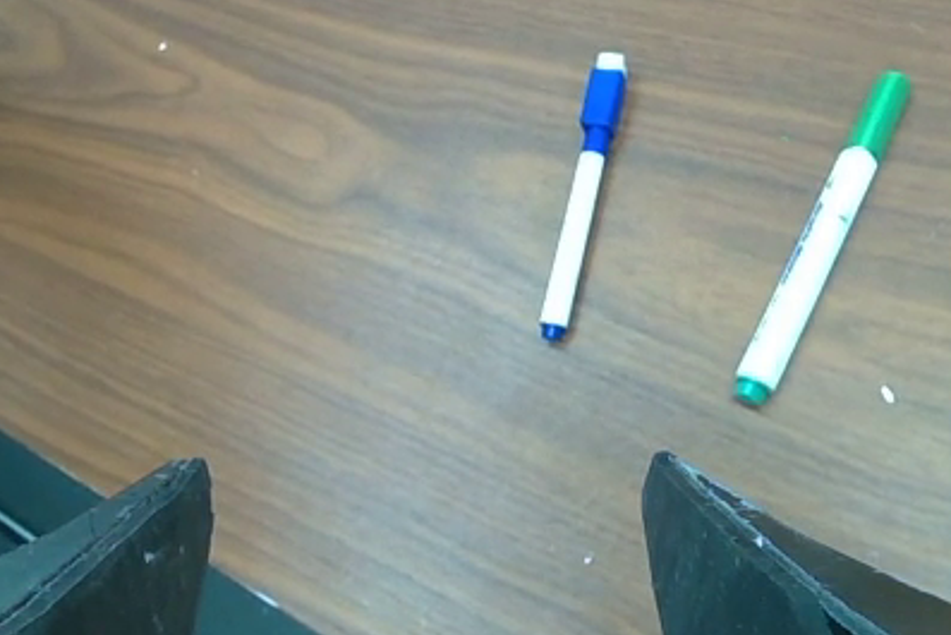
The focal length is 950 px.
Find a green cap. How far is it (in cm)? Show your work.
Location: (887, 99)
Endpoints: (865, 148), (900, 71)
Span in pixels = √((900 - 865)² + (148 - 71)²) = 85 px
Real span ≈ 2.9 cm
Distance = focal length × real span / span in pixels = 950 × 2.9 / 85 = 32.4 cm
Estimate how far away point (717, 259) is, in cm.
33.1
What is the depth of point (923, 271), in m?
0.306
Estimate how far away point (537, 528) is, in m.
0.330
